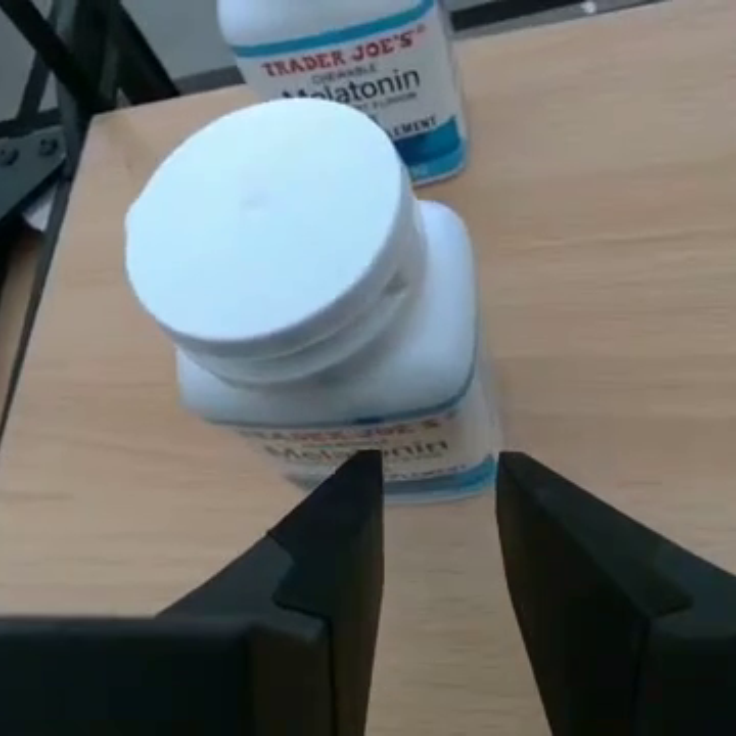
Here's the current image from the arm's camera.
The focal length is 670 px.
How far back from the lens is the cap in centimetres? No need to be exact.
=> 8 cm
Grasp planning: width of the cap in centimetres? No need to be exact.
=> 4 cm
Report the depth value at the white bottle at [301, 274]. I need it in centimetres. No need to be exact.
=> 8 cm
